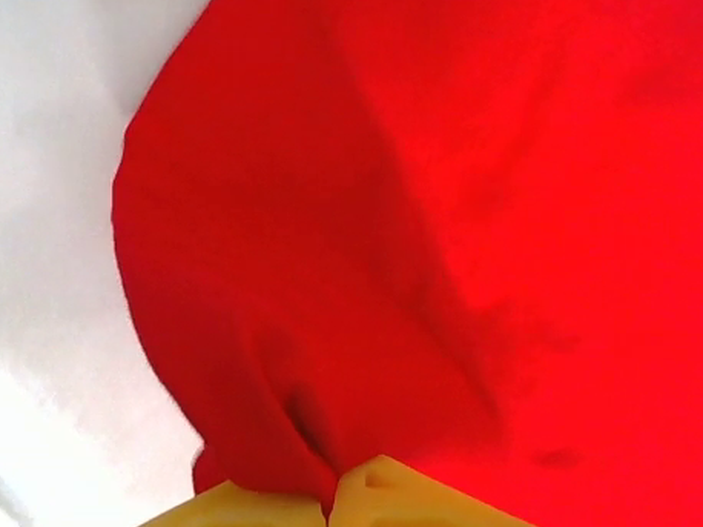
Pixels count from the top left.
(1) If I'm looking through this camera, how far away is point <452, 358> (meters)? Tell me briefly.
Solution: The estimated depth of point <452, 358> from the camera is 0.189 meters.
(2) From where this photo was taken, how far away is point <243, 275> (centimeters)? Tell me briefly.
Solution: The range from the camera to point <243, 275> is 16.4 centimeters.
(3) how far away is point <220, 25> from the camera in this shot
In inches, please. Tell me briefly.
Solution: In this image, the depth of point <220, 25> is roughly 6.5 inches.
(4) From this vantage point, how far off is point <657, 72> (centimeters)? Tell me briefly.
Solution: The camera sees point <657, 72> at a depth of 18.1 centimeters.
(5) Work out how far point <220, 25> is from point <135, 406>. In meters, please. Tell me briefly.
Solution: The distance from point <220, 25> to point <135, 406> is 0.124 meters.
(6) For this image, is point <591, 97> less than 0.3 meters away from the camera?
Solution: Yes.
